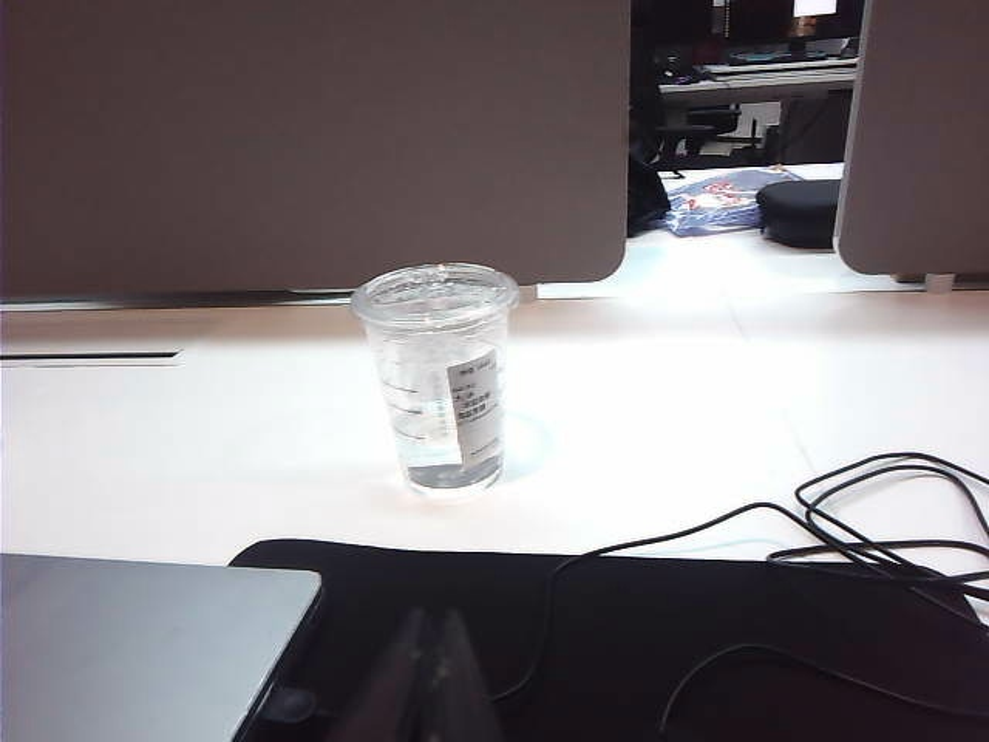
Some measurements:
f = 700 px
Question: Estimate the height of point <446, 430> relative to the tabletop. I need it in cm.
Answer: It's 5.0 cm up.

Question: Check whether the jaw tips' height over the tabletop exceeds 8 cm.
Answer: yes

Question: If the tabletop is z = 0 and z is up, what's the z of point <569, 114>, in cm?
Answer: Its height is 18.6 cm.

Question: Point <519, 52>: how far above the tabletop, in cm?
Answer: Its height is 24.0 cm.

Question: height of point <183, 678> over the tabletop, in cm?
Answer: It's 2.6 cm up.

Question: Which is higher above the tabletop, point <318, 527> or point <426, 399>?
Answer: Point <426, 399> is higher.

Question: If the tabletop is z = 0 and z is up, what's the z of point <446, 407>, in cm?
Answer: Its height is 6.6 cm.

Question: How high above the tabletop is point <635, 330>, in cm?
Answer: It's 0.0 cm up.

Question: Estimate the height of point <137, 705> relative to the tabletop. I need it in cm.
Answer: Its height is 2.6 cm.

